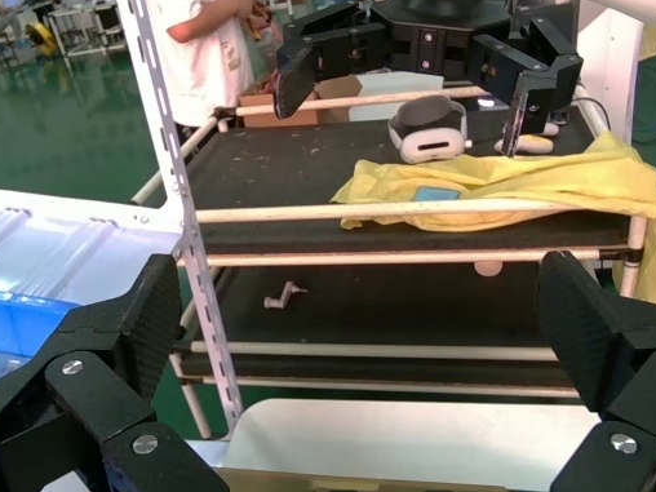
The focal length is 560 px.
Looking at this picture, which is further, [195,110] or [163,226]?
[195,110]

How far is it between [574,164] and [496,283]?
1.748 feet

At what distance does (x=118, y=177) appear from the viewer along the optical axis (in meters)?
3.681

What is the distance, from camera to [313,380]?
1.351 m

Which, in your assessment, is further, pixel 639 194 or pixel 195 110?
pixel 195 110

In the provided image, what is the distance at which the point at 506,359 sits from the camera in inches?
53.06

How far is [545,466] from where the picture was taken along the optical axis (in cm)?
69.4

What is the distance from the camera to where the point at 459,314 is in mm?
1464

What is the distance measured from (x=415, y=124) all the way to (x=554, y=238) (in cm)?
48.9

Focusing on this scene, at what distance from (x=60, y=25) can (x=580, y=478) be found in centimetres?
633.4

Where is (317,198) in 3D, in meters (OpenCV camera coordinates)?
(-0.026, -0.110, 1.290)

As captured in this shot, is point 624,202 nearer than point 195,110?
Yes

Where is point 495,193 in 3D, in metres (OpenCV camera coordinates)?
(0.333, -0.106, 1.124)

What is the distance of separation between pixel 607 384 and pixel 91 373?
0.108 m

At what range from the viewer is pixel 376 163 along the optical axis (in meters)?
1.380

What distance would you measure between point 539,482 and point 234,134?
1.331 m

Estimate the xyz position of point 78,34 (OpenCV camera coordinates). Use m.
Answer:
(-2.460, -2.084, 5.458)

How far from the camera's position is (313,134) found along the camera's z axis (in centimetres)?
164.1

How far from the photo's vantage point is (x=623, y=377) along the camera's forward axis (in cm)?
11.8

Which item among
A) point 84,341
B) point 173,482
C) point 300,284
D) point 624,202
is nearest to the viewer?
point 173,482

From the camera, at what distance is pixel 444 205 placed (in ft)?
3.623

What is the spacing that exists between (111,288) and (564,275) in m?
0.522

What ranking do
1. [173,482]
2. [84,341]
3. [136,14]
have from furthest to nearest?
[136,14] → [84,341] → [173,482]
